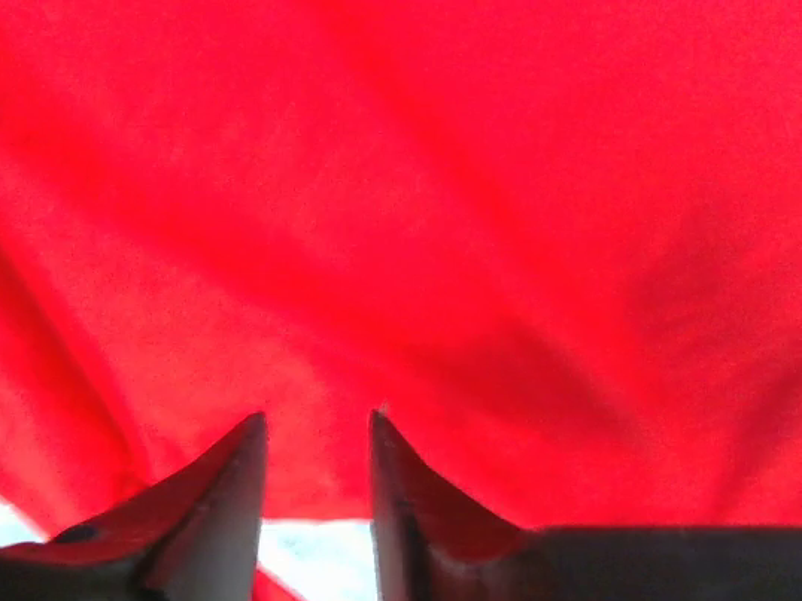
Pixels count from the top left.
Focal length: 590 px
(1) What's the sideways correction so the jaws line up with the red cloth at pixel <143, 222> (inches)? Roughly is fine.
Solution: Left: 2 inches
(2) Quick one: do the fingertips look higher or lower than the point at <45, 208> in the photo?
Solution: Lower
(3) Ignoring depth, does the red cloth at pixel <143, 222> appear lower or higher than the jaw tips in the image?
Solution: Higher
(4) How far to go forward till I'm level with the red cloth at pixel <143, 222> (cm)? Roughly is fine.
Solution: 6 centimetres
